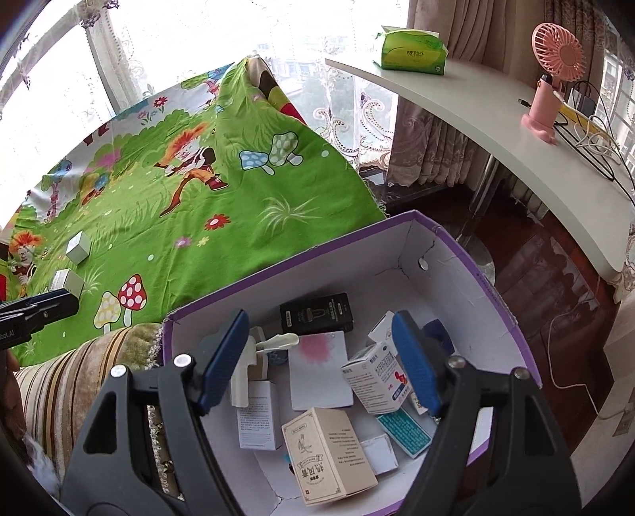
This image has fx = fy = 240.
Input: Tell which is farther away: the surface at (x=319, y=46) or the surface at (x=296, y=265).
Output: the surface at (x=319, y=46)
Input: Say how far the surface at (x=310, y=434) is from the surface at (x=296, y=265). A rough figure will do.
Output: 17 cm
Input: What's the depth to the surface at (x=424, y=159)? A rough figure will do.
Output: 93 cm
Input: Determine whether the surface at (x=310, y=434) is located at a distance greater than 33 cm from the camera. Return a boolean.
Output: false
